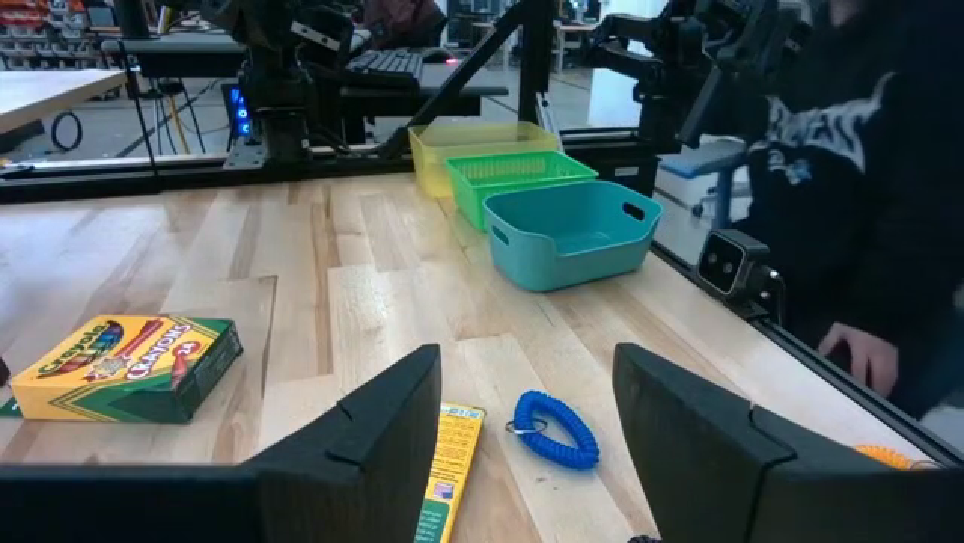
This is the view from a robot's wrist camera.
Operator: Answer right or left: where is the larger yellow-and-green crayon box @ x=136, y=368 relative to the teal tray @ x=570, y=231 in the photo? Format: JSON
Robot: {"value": "left"}
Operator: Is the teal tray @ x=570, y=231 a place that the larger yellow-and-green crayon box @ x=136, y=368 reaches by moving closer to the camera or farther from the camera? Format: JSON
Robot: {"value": "farther"}
